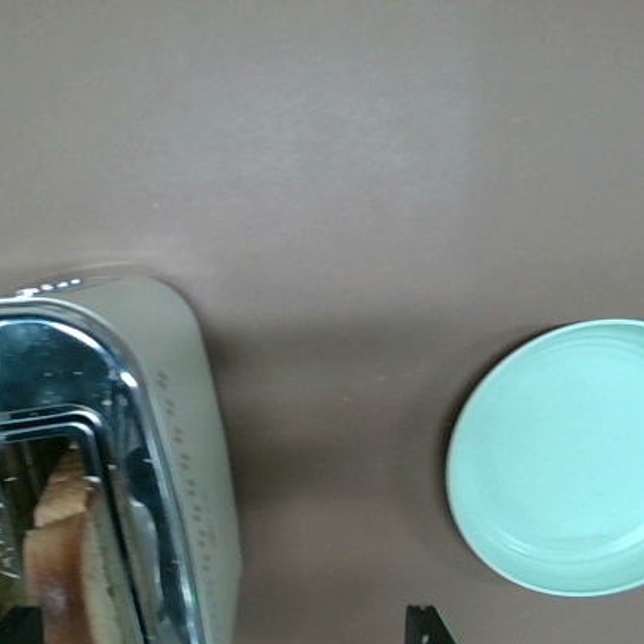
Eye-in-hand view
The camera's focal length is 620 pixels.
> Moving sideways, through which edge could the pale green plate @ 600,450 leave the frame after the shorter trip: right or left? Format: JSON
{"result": "right"}
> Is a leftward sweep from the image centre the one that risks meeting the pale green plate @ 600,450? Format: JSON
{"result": "no"}
